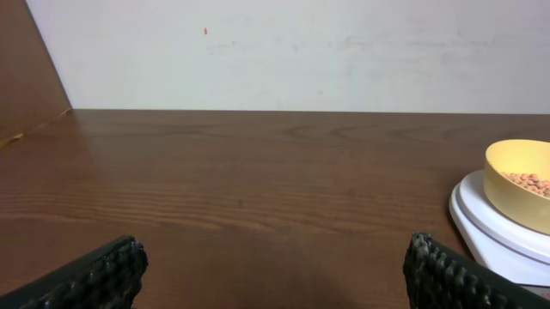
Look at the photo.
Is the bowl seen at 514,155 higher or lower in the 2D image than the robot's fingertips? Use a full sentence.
The bowl seen at 514,155 is higher in the 2D image.
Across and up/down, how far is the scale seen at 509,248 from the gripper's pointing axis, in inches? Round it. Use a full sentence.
To line the gripper up with the scale seen at 509,248 in its own frame, it should move 9 in right and 5 in down.
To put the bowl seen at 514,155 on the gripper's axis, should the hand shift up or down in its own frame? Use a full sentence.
For pointing at the bowl seen at 514,155, the required vertical shift in gripper coordinates is down.
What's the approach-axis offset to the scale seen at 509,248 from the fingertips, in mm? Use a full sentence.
The scale seen at 509,248 lies ahead of the gripper tips, along the gripper axis, by 124 mm.
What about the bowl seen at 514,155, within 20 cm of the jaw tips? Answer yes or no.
no
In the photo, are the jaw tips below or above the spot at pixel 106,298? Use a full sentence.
In the photo, the jaw tips are above the spot at pixel 106,298.
